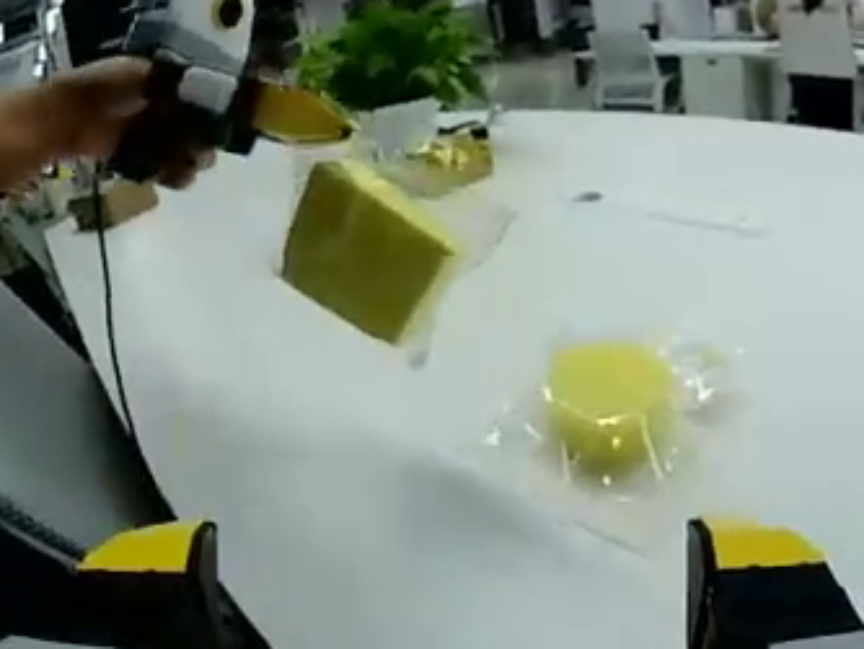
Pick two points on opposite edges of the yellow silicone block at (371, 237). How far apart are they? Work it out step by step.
Physical span: about 6.6 cm
Edge pixels: (329, 306), (400, 192)
Span in the image = sqrt((400 - 329)^2 + (306 - 192)^2) = 134 px
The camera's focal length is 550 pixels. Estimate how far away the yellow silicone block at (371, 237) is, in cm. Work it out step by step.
Distance = focal length * physical span / span in the image = 550 * 6.6 / 134 = 27.1 cm
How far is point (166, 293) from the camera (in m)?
0.686
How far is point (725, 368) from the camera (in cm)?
34.7
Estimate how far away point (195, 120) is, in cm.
28.5
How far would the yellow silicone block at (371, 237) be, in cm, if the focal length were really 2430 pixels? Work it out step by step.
Distance = focal length * physical span / span in the image = 2430 * 6.6 / 134 = 119.7 cm
